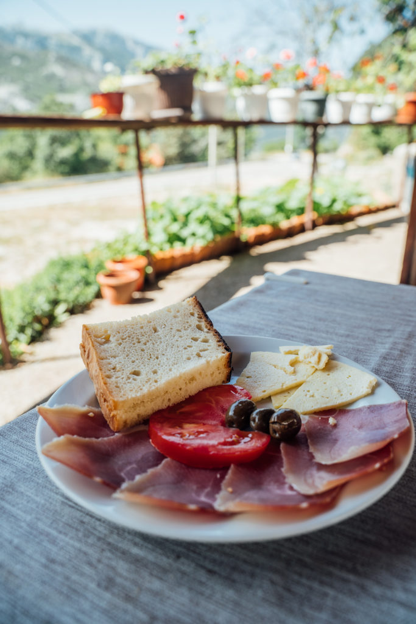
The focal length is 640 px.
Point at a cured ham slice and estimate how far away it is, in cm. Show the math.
Location: (264, 487)
Edge pixels: (223, 484), (338, 490)
Apparent size = sqrt((338 - 223)^2 + (490 - 484)^2) = 115 px
True size ≈ 7.1 cm
Depth = focal length * true size / apparent size = 640 * 7.1 / 115 = 39.5 cm
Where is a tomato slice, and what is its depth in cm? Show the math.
Location: (205, 431)
Edge pixels: (149, 425), (268, 437)
Apparent size = sqrt((268 - 149)^2 + (437 - 425)^2) = 120 px
True size ≈ 8.1 cm
Depth = focal length * true size / apparent size = 640 * 8.1 / 120 = 43.2 cm
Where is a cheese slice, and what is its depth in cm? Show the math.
Location: (331, 389)
Edge pixels: (282, 405), (371, 375)
Apparent size = sqrt((371 - 282)^2 + (405 - 375)^2) = 94 px
True size ≈ 7.3 cm
Depth = focal length * true size / apparent size = 640 * 7.3 / 94 = 49.7 cm
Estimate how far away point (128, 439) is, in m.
0.442
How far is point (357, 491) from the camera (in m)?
0.389
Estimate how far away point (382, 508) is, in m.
0.422
